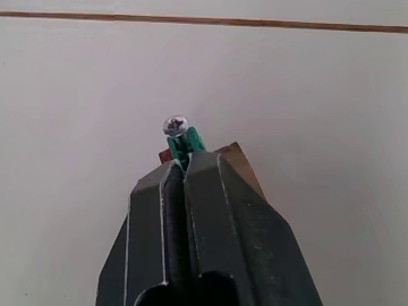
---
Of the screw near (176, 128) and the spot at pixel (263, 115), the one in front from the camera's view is the screw near (176, 128).
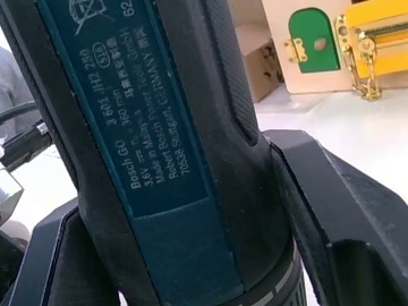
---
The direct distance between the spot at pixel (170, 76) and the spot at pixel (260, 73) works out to 450 mm.
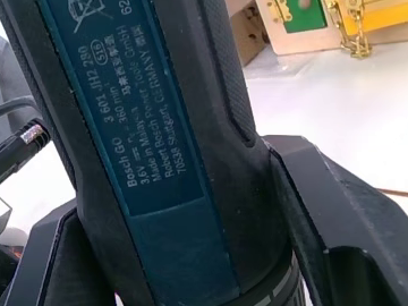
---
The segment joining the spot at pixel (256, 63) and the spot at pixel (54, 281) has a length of 447 mm.
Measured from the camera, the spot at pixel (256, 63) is 490 mm away.
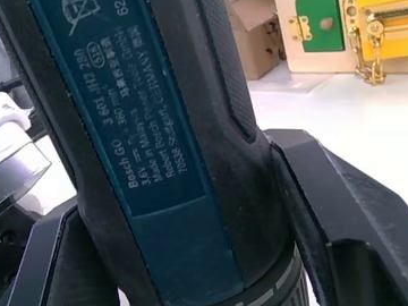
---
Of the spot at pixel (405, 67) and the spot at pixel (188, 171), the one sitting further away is the spot at pixel (405, 67).
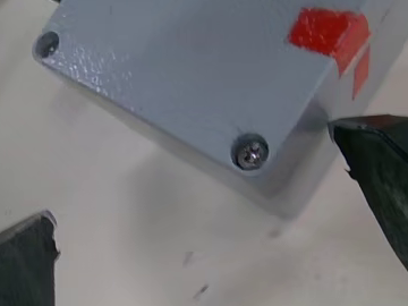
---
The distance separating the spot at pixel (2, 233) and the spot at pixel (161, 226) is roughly 68 mm.
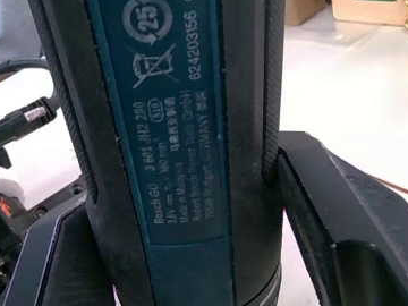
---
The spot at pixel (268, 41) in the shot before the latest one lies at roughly 94 mm from the camera.
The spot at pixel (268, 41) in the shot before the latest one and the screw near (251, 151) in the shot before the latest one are 24 mm apart.
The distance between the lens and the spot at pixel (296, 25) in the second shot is 448 mm.
